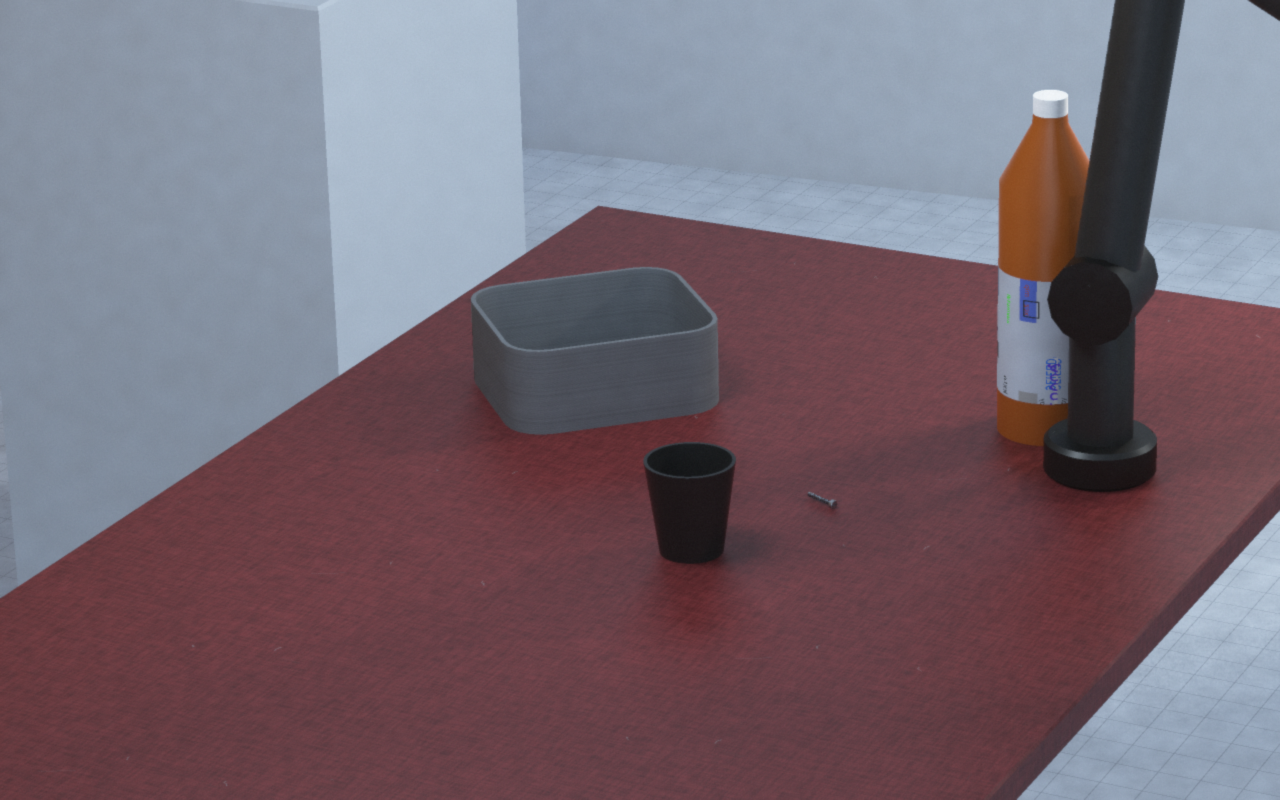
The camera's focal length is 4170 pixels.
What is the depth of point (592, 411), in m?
3.745
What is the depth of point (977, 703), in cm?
321.8
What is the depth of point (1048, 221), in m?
3.608
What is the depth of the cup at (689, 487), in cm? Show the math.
Actual size ~ 10.5 cm
Edges: (689, 442), (689, 563)
Size in pixels = 563 - 442 = 121 px
Distance = focal length * actual size / size in pixels = 4170 * 10.5 / 121 = 361.9 cm
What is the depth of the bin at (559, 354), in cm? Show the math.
Actual size ~ 23.1 cm
Edges: (474, 365), (717, 334)
Size in pixels = sqrt((717 - 474)**2 + (365 - 334)**2) = 245 px
Distance = focal length * actual size / size in pixels = 4170 * 23.1 / 245 = 393.2 cm
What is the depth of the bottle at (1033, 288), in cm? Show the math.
Actual size ~ 31.8 cm
Edges: (1021, 442), (1050, 90)
Size in pixels = sqrt((1050 - 1021)**2 + (442 - 90)**2) = 353 px
Distance = focal length * actual size / size in pixels = 4170 * 31.8 / 353 = 375.7 cm
